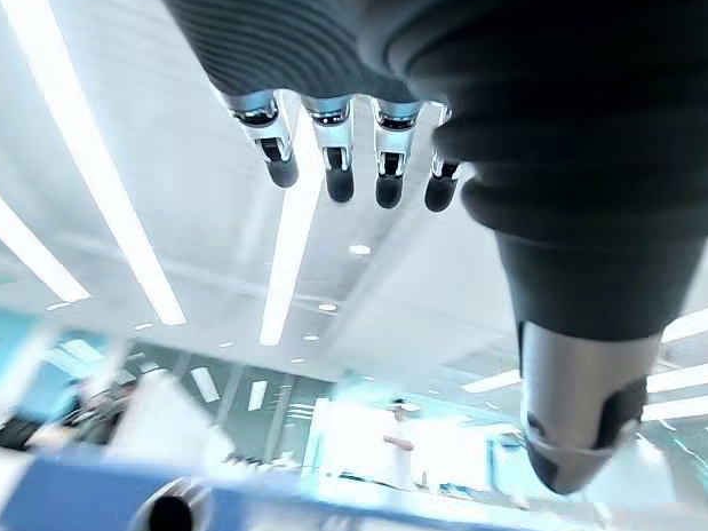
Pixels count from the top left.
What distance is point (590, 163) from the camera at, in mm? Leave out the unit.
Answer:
47
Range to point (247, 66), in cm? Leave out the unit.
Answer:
9
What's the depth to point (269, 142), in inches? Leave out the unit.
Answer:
6
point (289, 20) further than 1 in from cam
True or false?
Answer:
True.
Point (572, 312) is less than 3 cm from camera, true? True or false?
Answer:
False.
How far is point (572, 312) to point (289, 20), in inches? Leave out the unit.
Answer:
3
